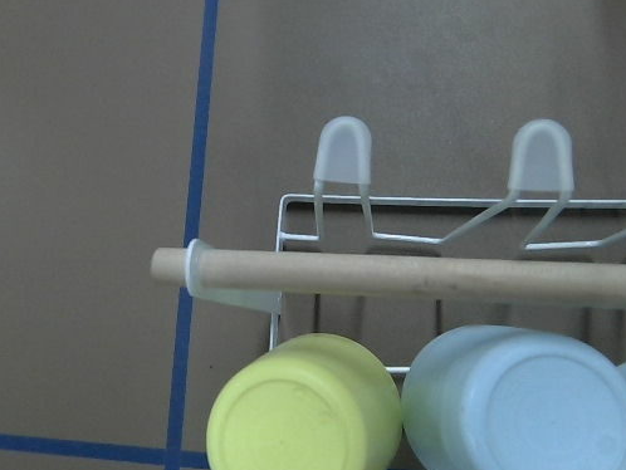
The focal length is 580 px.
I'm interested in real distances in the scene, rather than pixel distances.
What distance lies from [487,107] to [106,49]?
26.8 cm

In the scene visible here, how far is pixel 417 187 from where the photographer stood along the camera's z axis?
1.205 ft

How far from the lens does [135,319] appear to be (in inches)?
14.86

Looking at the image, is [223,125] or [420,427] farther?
[223,125]

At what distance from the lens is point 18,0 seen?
435 mm

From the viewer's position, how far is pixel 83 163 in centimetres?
40.3

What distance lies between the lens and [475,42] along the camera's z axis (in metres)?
0.381

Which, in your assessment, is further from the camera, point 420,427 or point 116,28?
point 116,28

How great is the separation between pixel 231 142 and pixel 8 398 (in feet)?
0.752

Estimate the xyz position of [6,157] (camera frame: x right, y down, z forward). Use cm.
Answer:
(-22.2, -5.6, 41.2)

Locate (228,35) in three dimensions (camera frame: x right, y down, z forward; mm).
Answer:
(-59, -139, 406)

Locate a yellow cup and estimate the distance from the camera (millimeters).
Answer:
(303, 446), 194 millimeters

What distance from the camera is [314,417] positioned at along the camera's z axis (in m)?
0.195

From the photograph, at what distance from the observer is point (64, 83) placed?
1.367ft

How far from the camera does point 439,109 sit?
0.376 metres

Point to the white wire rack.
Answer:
[406,239]

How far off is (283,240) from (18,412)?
0.695 ft

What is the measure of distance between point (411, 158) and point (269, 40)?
5.07 inches

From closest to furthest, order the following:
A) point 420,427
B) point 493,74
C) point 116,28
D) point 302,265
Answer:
point 302,265 < point 420,427 < point 493,74 < point 116,28
